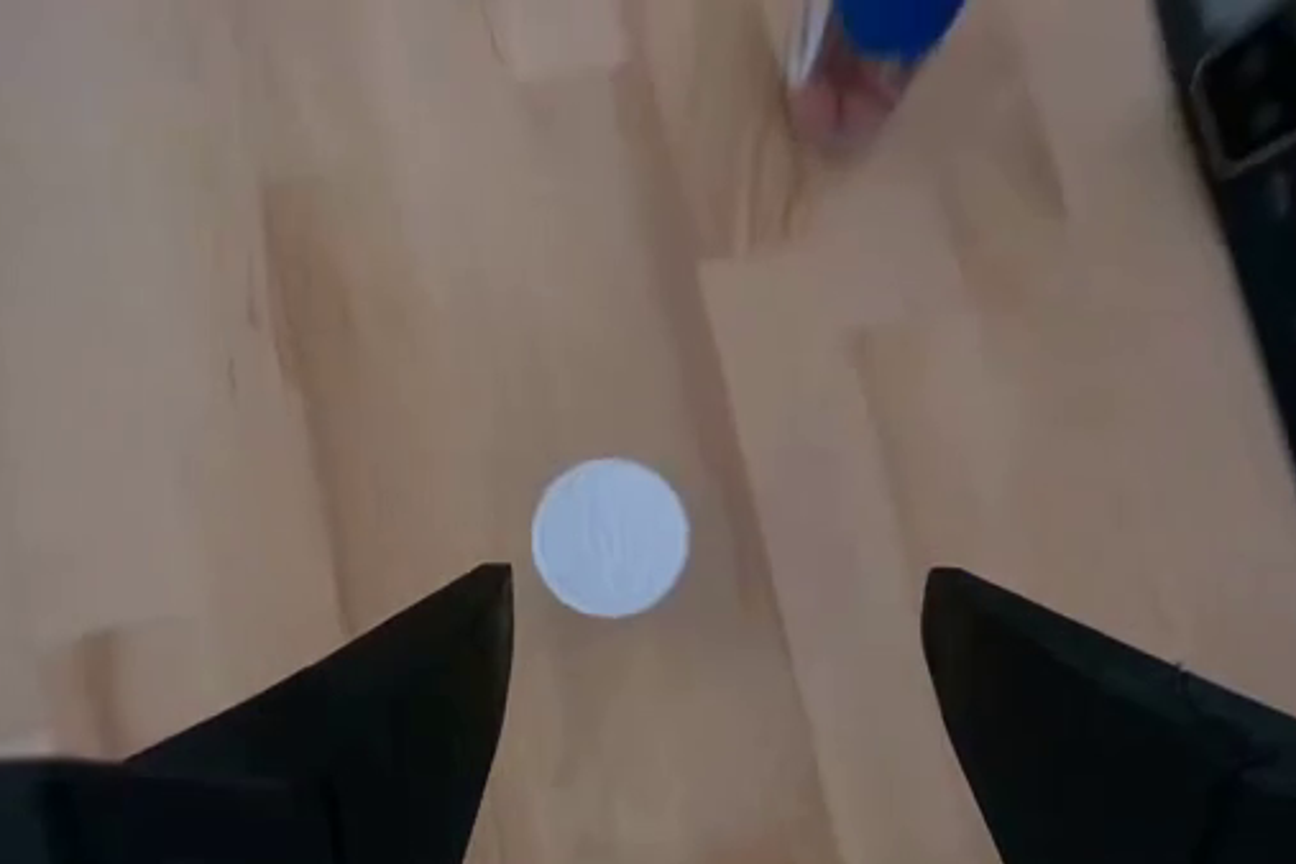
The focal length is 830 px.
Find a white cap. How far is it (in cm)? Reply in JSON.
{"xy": [612, 535], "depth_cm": 19.9}
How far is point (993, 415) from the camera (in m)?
0.294
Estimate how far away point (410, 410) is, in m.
0.276
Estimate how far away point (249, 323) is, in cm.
27.5
